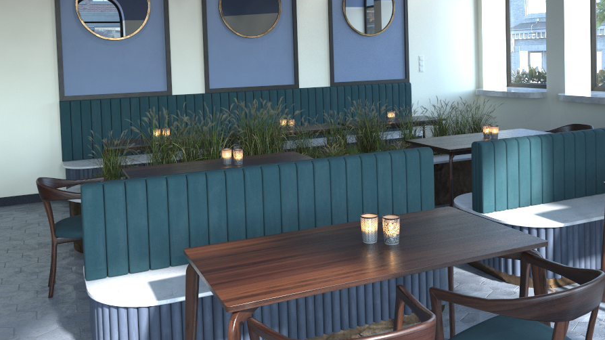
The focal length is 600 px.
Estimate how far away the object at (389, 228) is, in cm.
264.5
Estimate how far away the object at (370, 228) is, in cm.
267.5
